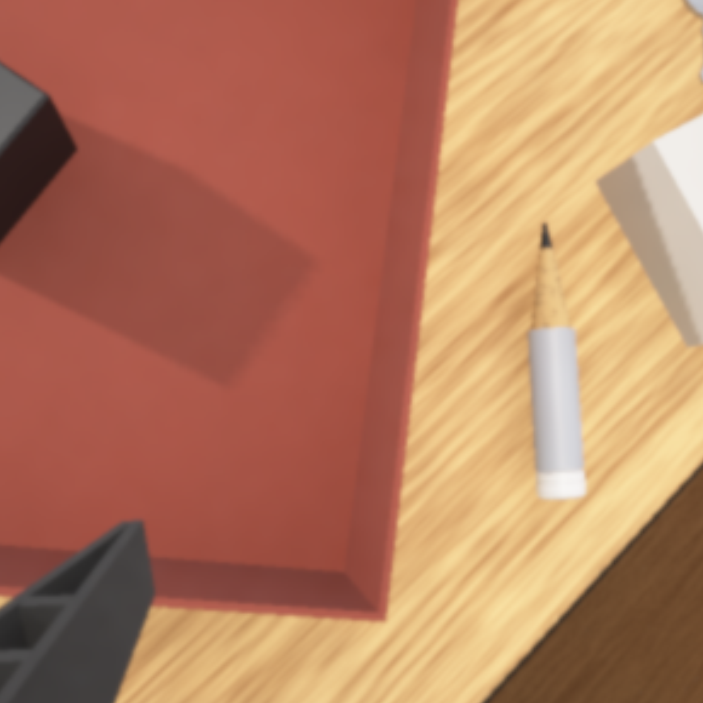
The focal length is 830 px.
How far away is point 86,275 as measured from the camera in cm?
25.8

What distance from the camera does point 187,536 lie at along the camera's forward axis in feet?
0.838

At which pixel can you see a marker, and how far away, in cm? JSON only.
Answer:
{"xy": [553, 386], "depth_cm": 26.3}

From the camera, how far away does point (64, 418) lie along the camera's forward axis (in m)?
0.254

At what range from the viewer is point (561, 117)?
0.948 feet

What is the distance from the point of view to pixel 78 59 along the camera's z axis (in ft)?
0.864

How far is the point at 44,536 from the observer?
25.0 centimetres

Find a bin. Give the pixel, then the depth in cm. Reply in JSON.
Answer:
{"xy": [192, 66], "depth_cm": 26.8}

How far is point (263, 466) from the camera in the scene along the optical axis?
0.854ft

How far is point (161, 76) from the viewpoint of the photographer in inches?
10.50
